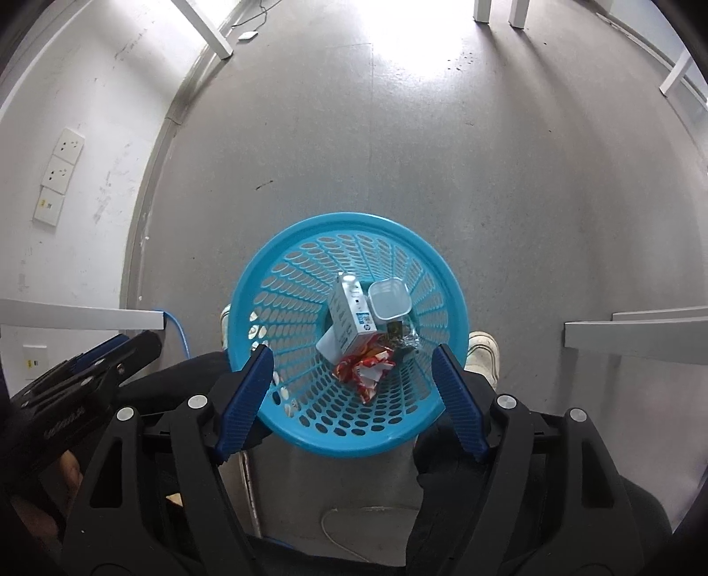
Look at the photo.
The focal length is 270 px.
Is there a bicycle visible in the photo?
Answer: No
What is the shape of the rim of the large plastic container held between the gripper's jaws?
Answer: Circular
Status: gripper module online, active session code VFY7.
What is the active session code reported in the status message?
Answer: The active session code is VFY7.
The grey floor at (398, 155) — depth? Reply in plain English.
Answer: The grey floor at (398, 155) lies at roughly 54.5 cm from the camera.
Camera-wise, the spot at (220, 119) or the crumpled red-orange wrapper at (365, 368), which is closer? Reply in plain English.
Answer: Measured from the camera, the closer of the spot at (220, 119) and the crumpled red-orange wrapper at (365, 368) is the crumpled red-orange wrapper at (365, 368).
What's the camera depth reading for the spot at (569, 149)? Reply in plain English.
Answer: In camera coordinates, the spot at (569, 149) has a depth of 45.8 cm.
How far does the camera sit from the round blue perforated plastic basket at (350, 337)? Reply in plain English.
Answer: The round blue perforated plastic basket at (350, 337) is at a depth of 40.2 cm.
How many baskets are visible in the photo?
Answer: There is one basket visible.
